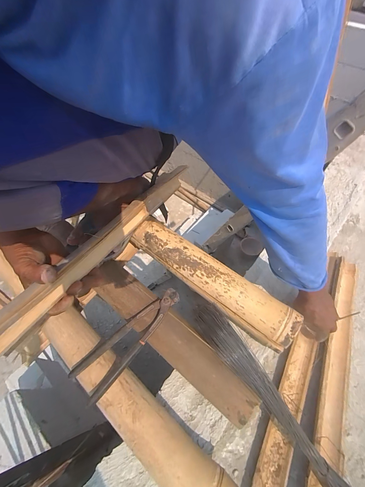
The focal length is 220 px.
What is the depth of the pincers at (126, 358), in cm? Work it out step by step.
Opposite edges: (178, 294), (87, 403)
True size ≈ 25.7 cm
Size in the image = √((178 - 87)² + (403 - 294)²) = 142 px
Distance from the camera = focal length × true size / size in the image = 220 × 25.7 / 142 = 39.8 cm
